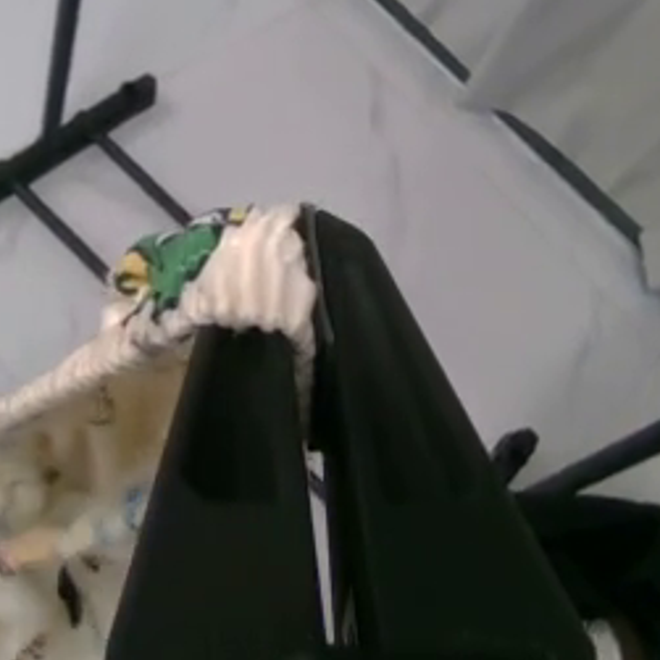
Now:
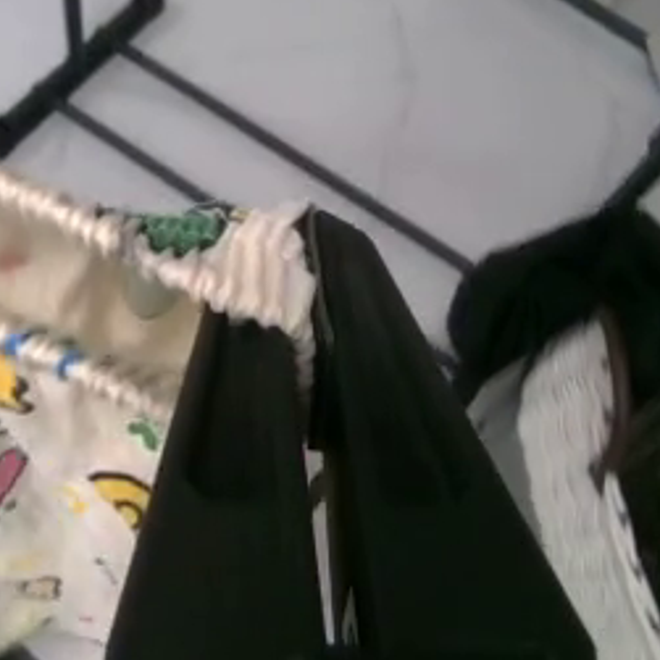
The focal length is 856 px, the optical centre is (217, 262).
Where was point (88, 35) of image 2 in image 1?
[66, 118]
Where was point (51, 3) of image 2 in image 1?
[33, 79]
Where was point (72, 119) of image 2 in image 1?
[29, 207]
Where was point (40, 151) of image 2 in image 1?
out of view
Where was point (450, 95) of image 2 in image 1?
[436, 256]
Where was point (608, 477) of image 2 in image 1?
out of view
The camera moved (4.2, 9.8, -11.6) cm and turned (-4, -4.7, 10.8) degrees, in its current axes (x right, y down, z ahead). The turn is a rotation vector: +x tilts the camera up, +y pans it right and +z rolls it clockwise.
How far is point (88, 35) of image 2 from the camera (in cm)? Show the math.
Same point in image 1: (66, 118)
Lens distortion: small
Without the rotation = (66, 118) rotated by (4, 4.7, -10.8) degrees = (106, 83)
Disparity in y = 83 - 35 = 48 px
Pixels from centre = 83 - 262 = -179 px
Depth = (focal length × move down - pixels from centre × move ahead) / disparity = (856 × 9.8 - (-179) × (-11.6)) / 48 = (8388.8 - 2076.4) / 48 = 6312.4 / 48 = 131.5 cm
